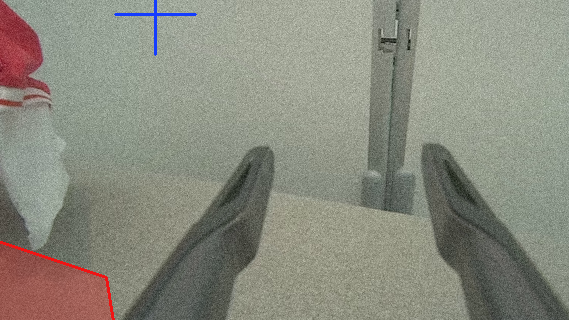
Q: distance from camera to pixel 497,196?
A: around 63.4 centimetres
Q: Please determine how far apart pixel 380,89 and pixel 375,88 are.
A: around 0.9 centimetres
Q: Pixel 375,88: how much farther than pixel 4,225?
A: around 21.6 centimetres
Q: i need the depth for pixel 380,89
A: around 61.2 centimetres
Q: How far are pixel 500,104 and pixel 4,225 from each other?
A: around 65.3 centimetres
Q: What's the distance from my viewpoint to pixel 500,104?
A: around 55.8 centimetres
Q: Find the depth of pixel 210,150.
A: around 79.7 centimetres
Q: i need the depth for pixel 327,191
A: around 74.4 centimetres
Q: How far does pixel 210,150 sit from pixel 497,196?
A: around 55.9 centimetres
